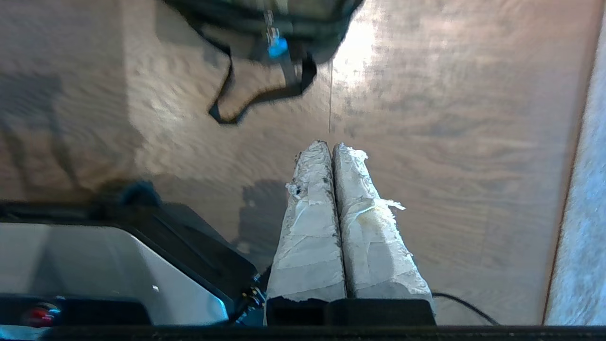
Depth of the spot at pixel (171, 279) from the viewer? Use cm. about 40.5 cm
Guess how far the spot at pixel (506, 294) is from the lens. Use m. about 0.629 m
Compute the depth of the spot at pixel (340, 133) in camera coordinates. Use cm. about 57.0 cm
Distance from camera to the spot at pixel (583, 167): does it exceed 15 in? yes
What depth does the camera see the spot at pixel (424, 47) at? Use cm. about 53.6 cm
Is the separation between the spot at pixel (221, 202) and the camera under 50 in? yes
